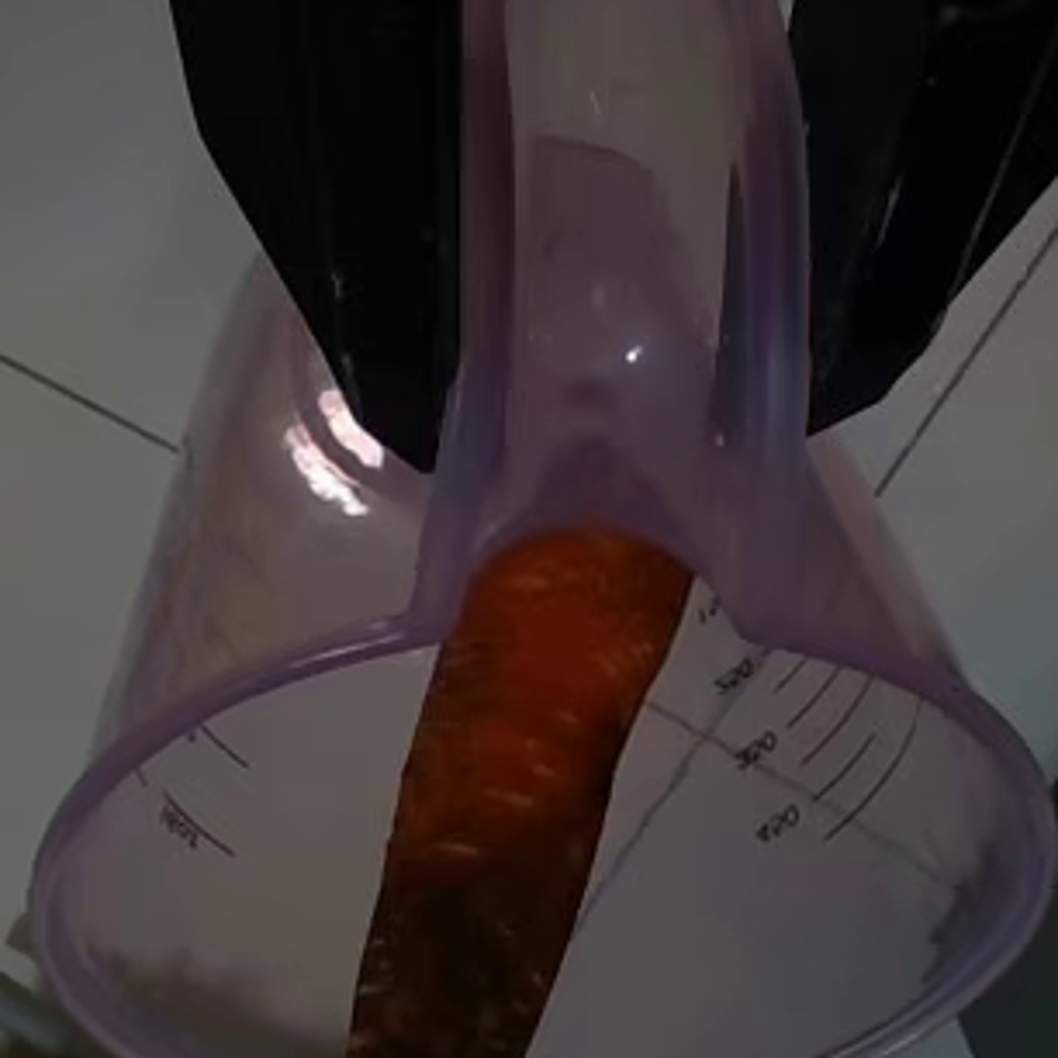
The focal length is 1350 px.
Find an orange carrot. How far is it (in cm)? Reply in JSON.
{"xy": [492, 824], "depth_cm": 8.8}
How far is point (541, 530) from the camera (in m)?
0.087
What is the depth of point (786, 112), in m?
0.084
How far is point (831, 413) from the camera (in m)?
0.088
